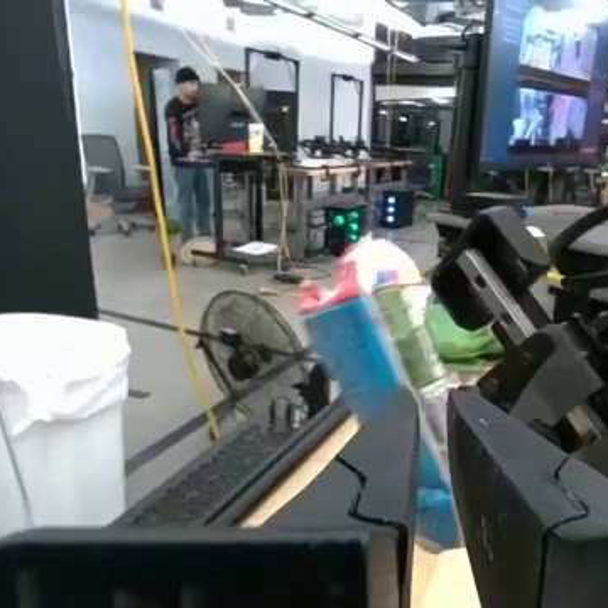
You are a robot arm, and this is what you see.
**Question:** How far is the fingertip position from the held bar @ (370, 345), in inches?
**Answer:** 1.5 inches

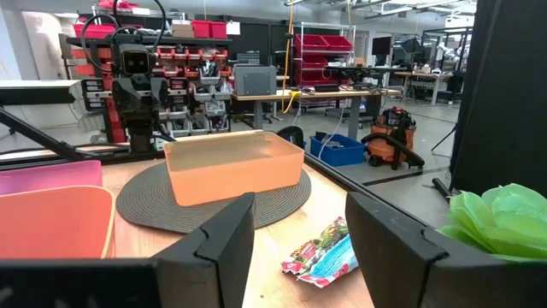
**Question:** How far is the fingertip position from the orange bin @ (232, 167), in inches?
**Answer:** 14.6 inches

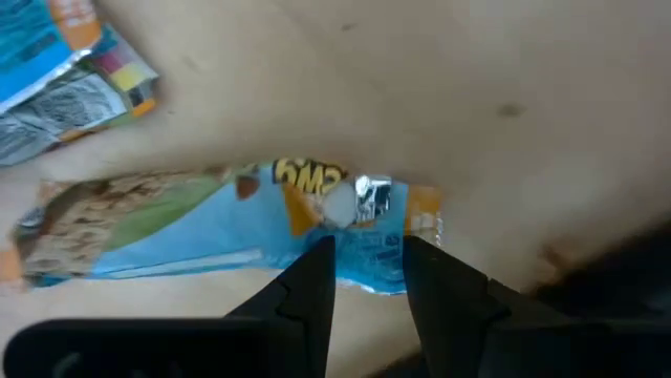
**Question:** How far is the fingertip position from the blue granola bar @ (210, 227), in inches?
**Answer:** 1.9 inches

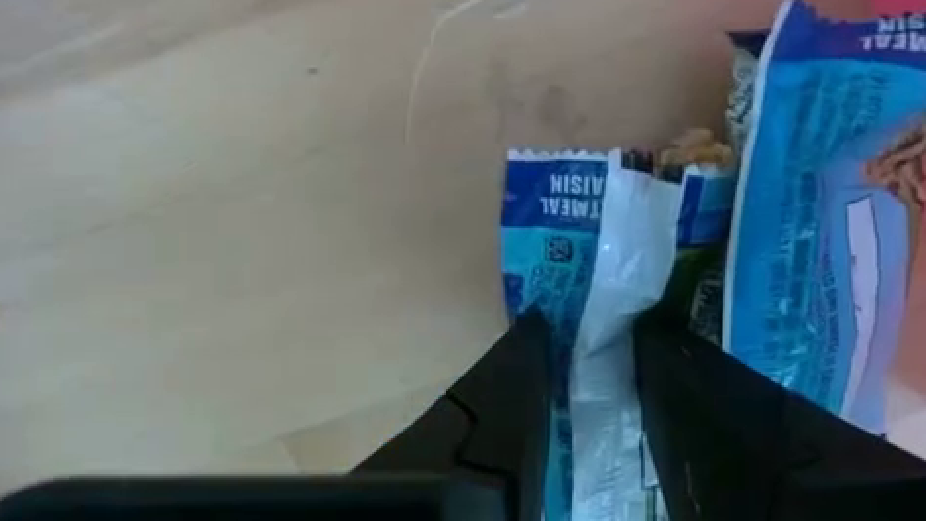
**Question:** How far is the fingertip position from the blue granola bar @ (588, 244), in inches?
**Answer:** 0.9 inches

